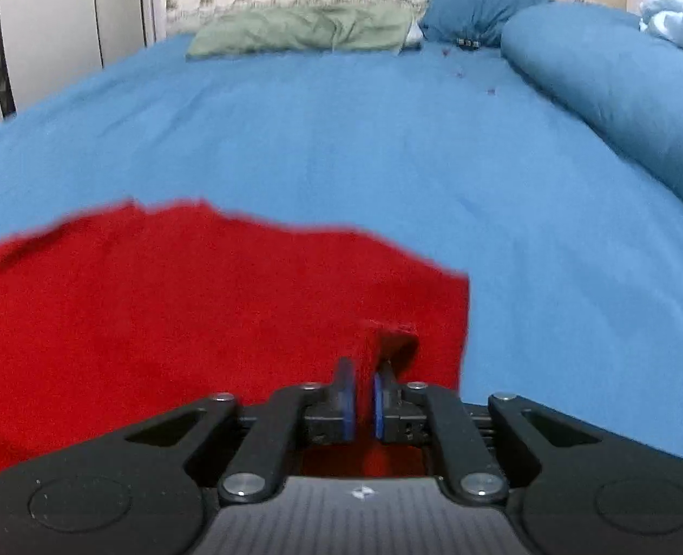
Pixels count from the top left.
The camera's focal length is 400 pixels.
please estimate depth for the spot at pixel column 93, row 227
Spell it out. Ten inches
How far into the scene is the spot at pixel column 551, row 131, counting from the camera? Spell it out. Nineteen inches
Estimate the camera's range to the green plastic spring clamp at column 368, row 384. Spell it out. Not in the image
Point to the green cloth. column 301, row 27
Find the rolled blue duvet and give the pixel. column 669, row 117
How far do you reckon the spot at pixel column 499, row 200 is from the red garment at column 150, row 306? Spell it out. Eleven inches
